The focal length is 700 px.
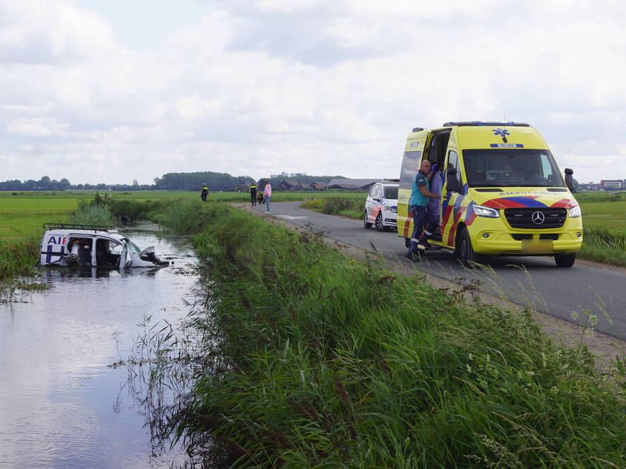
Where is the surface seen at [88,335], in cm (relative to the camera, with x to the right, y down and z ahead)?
(-371, 167, 1157)

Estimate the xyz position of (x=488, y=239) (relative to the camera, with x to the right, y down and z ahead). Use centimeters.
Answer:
(329, 10, 1326)

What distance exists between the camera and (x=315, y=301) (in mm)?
7899

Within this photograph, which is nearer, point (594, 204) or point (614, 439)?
point (614, 439)

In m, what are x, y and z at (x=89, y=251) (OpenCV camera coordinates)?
(-6.83, 0.53, 21.47)

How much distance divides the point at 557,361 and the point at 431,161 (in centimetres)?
1234

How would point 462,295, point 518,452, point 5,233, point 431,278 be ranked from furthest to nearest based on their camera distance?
point 5,233
point 431,278
point 462,295
point 518,452

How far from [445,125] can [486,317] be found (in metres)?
10.6

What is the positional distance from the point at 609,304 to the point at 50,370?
7.49 m

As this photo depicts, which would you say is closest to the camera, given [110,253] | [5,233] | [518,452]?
[518,452]

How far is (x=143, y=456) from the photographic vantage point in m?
6.52

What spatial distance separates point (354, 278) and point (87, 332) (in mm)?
5554

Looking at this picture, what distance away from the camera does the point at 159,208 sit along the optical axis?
5302cm

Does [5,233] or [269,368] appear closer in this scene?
[269,368]

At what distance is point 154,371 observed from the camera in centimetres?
863

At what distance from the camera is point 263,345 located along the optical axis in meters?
7.74

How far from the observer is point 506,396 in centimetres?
455

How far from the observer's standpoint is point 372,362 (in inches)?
234

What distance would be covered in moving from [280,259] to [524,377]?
8.27m

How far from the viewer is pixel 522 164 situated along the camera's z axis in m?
14.3

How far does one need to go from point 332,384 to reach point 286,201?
67.7m

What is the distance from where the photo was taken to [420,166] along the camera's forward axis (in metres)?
14.6
